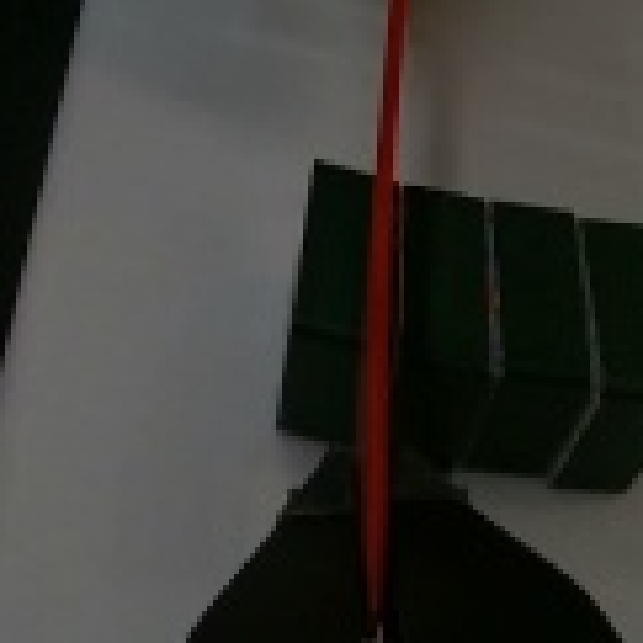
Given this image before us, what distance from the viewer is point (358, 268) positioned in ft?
0.513

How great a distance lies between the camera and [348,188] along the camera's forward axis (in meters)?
0.165

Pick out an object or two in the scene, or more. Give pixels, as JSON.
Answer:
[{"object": "white cutting board", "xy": [135, 316]}]

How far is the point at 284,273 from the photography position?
0.190 metres

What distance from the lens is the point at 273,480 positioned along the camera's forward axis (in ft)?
0.556

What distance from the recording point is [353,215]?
0.162 m

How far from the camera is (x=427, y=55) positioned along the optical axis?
223 mm
